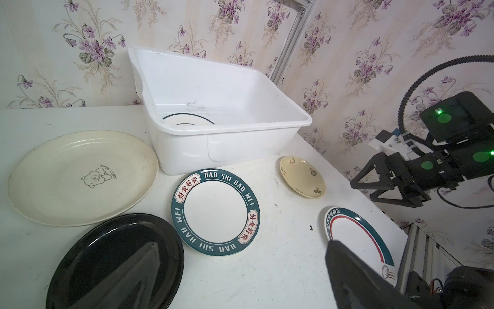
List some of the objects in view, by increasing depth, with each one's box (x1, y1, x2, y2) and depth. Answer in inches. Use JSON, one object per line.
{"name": "black plate", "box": [46, 214, 184, 309], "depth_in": 9.9}
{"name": "beige oval plate", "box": [8, 131, 158, 226], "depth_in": 12.3}
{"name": "white plate with black rim", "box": [171, 169, 260, 256], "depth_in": 13.9}
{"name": "white plate with black rim", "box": [324, 207, 398, 286], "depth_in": 18.1}
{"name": "white plate with black rim", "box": [163, 113, 215, 125], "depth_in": 19.7}
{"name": "beige oval plate", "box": [280, 156, 326, 199], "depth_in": 21.3}
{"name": "white plastic basin", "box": [128, 47, 312, 175], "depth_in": 23.0}

